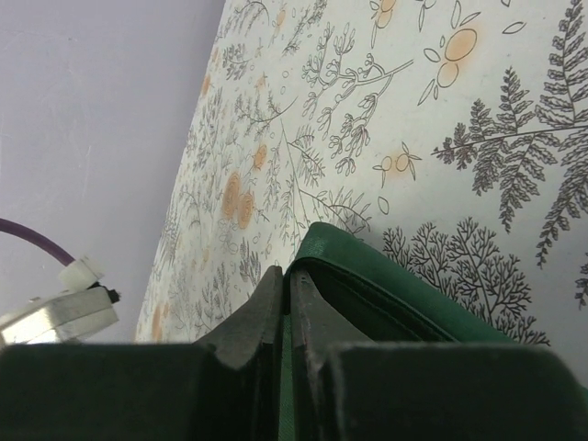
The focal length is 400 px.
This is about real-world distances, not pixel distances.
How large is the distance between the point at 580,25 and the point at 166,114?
0.52 metres

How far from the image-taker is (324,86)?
0.703 feet

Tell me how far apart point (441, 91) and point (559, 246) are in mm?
68

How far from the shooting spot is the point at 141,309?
663 millimetres

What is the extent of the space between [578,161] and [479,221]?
2.9cm

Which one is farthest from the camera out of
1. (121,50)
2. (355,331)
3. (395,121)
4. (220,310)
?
(121,50)

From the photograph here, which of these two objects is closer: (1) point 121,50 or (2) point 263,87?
(2) point 263,87

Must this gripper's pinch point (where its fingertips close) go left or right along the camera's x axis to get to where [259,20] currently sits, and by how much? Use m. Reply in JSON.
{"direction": "left", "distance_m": 0.027}

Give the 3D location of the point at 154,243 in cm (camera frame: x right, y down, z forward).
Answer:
(-21.9, 3.6, 62.2)

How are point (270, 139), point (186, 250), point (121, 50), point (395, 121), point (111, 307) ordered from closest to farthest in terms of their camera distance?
1. point (395, 121)
2. point (111, 307)
3. point (270, 139)
4. point (186, 250)
5. point (121, 50)

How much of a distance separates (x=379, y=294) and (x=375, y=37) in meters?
0.12

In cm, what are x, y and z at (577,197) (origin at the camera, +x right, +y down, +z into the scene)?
(6.7, -0.5, 9.3)

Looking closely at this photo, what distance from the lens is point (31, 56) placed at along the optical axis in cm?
47.0

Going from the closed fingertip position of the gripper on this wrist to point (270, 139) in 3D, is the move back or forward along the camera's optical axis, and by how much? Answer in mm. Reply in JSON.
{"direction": "forward", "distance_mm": 120}

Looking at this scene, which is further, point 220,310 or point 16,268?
point 16,268

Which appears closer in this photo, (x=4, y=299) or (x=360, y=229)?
(x=360, y=229)

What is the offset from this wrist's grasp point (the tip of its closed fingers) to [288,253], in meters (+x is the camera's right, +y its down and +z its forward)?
(-0.001, -0.002, 0.068)

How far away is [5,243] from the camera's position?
0.55 metres

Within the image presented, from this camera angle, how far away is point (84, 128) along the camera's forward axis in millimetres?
522

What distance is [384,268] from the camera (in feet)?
0.46

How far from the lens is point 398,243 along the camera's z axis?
0.14m

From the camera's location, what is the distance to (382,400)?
0.03 metres

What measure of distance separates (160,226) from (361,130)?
49.9cm

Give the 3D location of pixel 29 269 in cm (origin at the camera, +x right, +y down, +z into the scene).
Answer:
(-38.9, 7.2, 57.4)

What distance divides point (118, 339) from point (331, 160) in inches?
24.49

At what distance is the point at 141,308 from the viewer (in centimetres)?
61.9

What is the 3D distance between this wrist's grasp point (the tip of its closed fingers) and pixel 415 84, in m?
0.09
